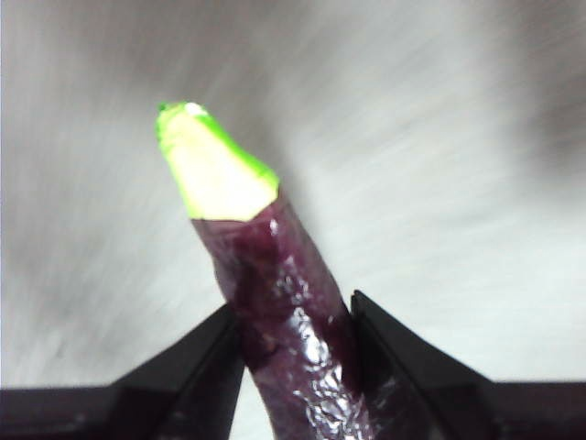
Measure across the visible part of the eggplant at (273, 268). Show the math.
Real size ≈ 2.6 cm
Endpoints: (221, 289), (318, 251)
Size in pixels = √((318 − 221)² + (289 − 251)²) = 104 px
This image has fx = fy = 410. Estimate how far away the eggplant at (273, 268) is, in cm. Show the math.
Distance = focal length × real size ÷ size in pixels = 410 × 2.6 ÷ 104 = 10.2 cm
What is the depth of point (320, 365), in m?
0.10
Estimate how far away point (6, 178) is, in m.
0.20
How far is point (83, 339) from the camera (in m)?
0.23
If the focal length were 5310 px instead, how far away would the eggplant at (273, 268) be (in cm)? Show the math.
Distance = focal length × real size ÷ size in pixels = 5310 × 2.6 ÷ 104 = 132.8 cm
